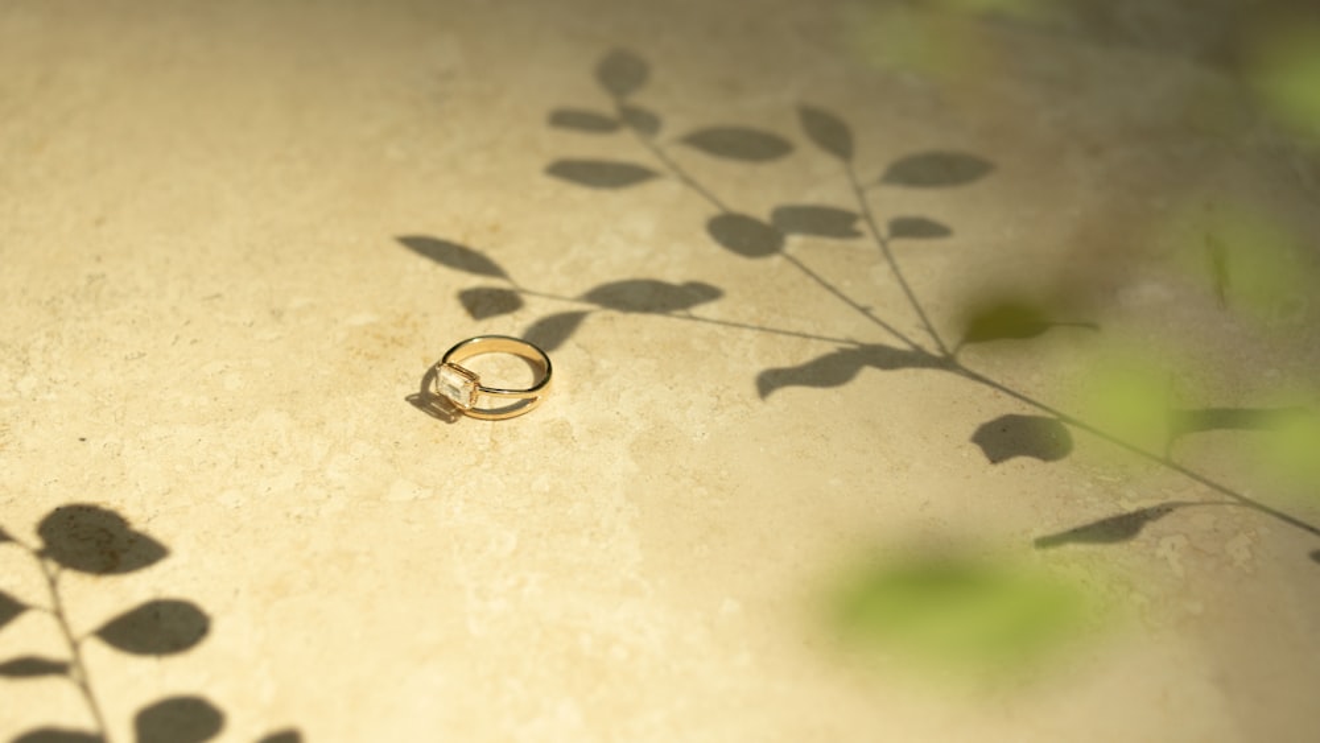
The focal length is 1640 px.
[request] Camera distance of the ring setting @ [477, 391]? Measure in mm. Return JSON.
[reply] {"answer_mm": 300}
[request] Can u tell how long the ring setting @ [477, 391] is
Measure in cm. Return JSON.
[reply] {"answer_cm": 2.2}
